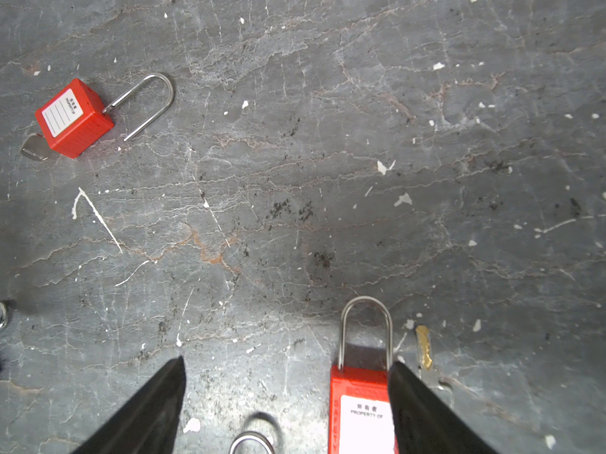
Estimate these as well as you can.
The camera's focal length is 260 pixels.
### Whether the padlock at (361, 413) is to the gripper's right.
yes

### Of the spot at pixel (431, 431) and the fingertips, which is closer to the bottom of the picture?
the spot at pixel (431, 431)

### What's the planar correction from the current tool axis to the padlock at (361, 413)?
4.1 cm to the right, then 5.7 cm down

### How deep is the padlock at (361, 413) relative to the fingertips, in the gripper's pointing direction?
roughly 1.8 cm

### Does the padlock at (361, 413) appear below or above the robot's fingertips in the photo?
below

